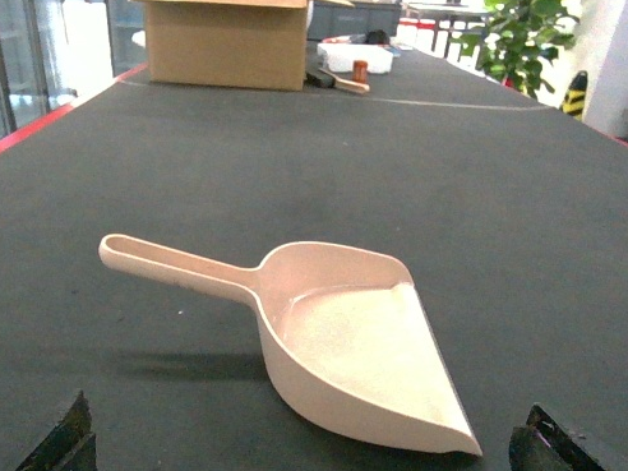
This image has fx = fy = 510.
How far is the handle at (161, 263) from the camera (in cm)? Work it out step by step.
True size ≈ 12.2 cm
Endpoints: (100, 247), (252, 287)
Size in pixels = √((252 − 100)² + (287 − 247)²) = 157 px
Distance = focal length × true size ÷ size in pixels = 510 × 12.2 ÷ 157 = 39.6 cm
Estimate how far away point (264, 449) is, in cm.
35.1
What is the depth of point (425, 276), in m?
0.573
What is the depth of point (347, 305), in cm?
50.0
